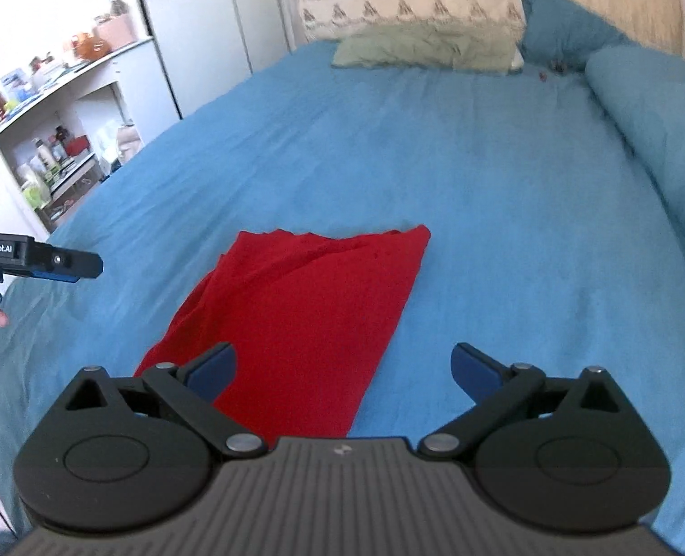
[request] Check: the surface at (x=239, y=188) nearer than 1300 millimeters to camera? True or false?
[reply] True
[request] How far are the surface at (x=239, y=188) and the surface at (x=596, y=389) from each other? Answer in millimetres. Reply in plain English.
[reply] I'd say 583 millimeters.
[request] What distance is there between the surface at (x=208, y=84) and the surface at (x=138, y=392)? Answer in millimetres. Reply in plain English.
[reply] It's about 1605 millimeters.
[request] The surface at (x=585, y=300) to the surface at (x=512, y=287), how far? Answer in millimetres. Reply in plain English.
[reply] My estimate is 97 millimeters.
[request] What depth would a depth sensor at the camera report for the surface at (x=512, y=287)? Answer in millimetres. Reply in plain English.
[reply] 346 millimeters.
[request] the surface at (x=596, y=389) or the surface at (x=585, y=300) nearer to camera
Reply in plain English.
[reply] Pretty sure it's the surface at (x=596, y=389).
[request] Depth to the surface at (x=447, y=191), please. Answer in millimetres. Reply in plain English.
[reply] Roughly 486 millimeters from the viewpoint.
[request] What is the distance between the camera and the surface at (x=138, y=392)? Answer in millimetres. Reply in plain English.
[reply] Looks like 77 millimeters.
